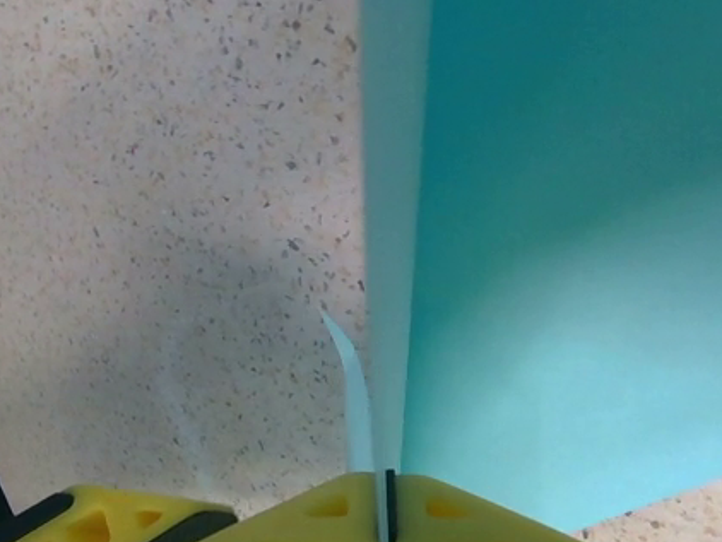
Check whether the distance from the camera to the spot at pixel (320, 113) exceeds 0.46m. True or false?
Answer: false
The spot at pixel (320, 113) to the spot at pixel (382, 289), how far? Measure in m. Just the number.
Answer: 0.053
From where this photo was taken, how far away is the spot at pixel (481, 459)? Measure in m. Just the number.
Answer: 0.169
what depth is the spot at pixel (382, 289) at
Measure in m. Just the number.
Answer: 0.194
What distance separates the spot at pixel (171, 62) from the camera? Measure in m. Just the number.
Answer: 0.227
